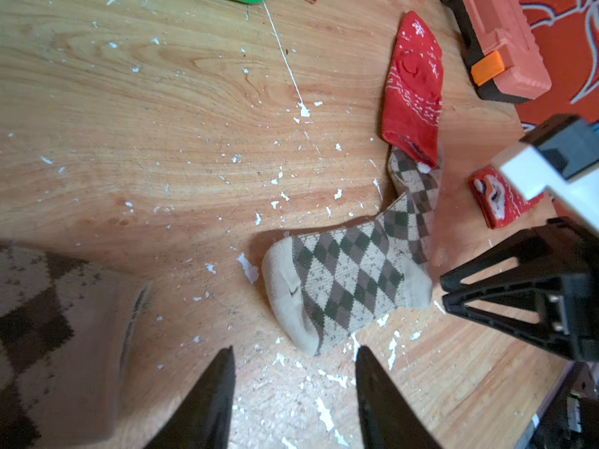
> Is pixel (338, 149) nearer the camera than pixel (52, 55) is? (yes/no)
No.
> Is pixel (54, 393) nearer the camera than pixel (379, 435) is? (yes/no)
No.
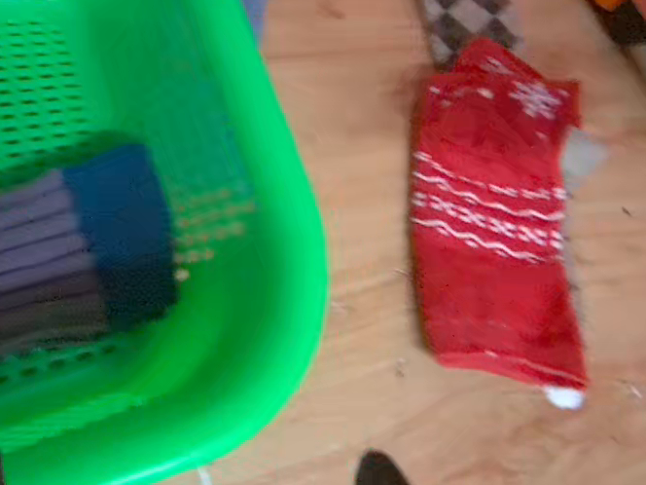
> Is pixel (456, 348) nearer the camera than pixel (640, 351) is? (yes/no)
Yes.
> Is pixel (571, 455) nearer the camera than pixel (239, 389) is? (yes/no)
No.
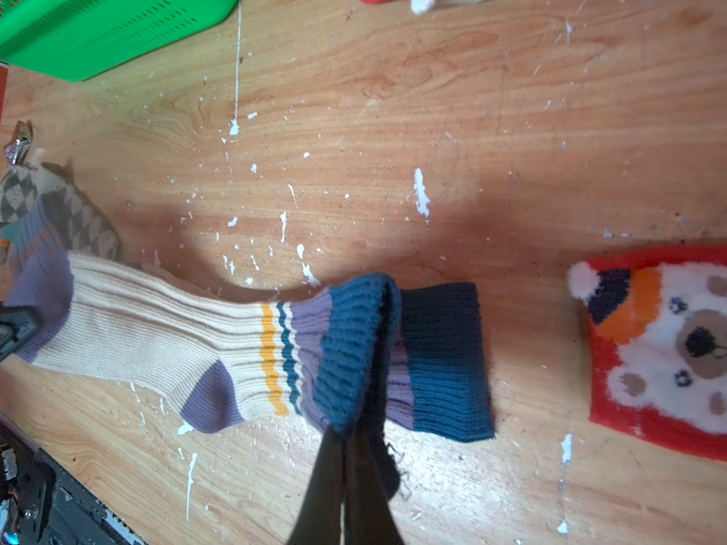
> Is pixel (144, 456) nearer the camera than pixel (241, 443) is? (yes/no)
No.
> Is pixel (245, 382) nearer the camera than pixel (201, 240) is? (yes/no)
Yes.
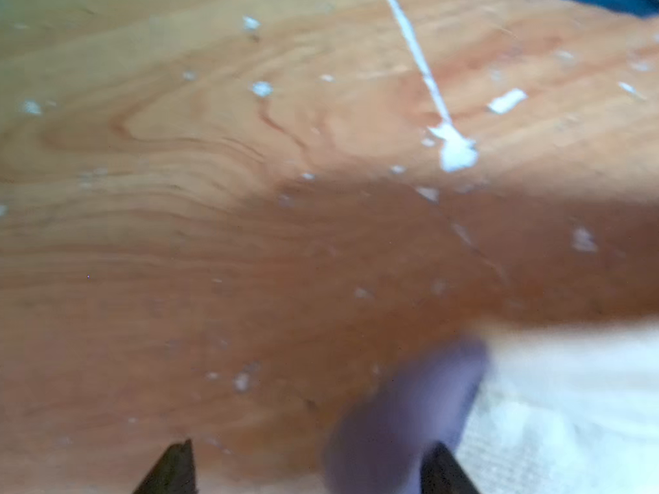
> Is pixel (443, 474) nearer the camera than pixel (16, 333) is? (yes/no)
Yes.
